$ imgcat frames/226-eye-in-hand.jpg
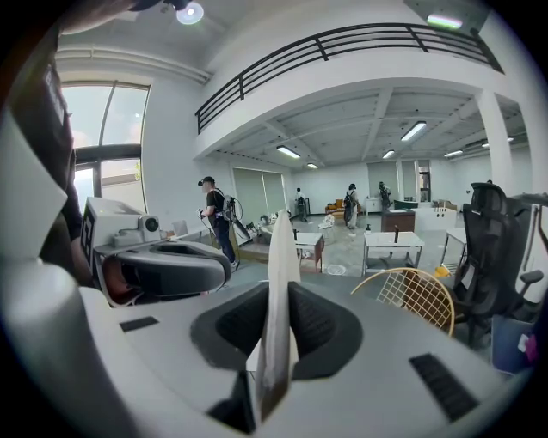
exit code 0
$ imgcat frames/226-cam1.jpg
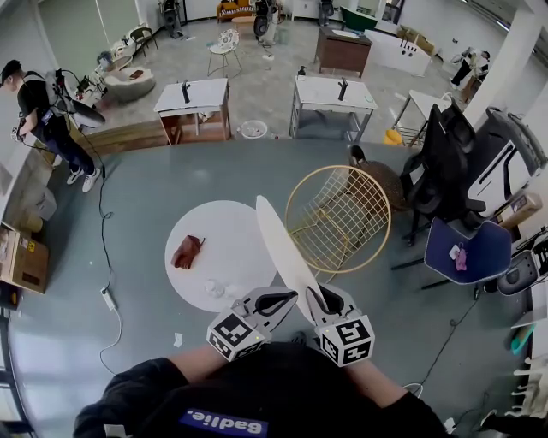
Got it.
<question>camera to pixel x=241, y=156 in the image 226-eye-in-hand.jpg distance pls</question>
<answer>4.1 metres from the camera.</answer>
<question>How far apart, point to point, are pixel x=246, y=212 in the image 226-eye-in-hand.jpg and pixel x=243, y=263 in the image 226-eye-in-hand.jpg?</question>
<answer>Best guess: 2.4 metres.</answer>
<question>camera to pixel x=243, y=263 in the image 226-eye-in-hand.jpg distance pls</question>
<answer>I'd estimate 2.4 metres.</answer>
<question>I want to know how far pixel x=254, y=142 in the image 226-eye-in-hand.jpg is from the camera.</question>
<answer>I'd estimate 3.1 metres.</answer>
